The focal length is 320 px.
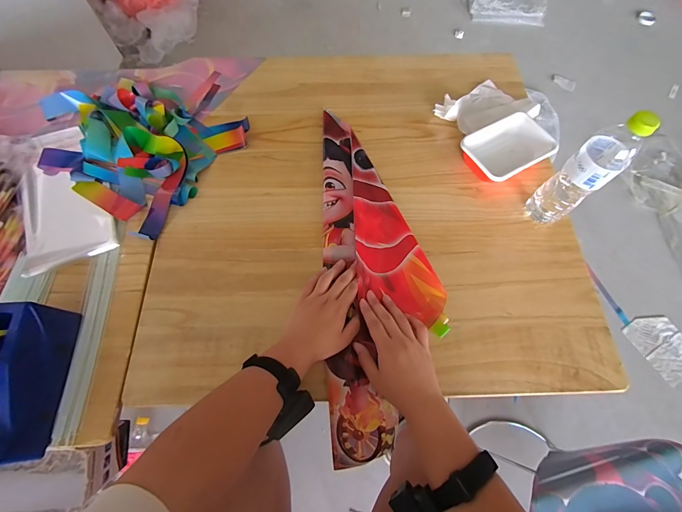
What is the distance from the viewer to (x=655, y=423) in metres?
0.911

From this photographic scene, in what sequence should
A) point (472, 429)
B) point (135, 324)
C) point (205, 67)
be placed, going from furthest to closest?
point (472, 429) → point (205, 67) → point (135, 324)

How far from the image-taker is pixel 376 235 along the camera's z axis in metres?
0.579

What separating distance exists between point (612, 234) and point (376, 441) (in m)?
1.328

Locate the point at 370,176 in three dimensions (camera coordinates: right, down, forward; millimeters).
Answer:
(58, -155, 622)

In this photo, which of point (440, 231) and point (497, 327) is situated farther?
point (440, 231)

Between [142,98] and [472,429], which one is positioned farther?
[472,429]

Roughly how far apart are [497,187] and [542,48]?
1.400 meters

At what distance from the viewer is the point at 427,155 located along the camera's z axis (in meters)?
0.662

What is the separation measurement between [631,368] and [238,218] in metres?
1.232

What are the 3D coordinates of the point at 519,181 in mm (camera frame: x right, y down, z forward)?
(366, -153, 658)

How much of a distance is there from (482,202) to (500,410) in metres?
0.687

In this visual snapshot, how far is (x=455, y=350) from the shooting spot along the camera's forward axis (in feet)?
1.733

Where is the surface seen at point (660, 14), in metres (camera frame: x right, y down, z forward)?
(1.703, -1.288, 1.707)

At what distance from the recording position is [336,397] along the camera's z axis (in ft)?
1.565

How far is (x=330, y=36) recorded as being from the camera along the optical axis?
5.182 ft

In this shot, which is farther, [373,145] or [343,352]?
[373,145]

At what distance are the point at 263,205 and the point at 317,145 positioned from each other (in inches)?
6.63

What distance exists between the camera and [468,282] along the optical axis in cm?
56.7

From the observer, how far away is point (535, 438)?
0.893 metres

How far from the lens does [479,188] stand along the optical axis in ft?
2.115

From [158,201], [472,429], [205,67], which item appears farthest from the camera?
[472,429]

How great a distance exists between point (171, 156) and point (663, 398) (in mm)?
1464
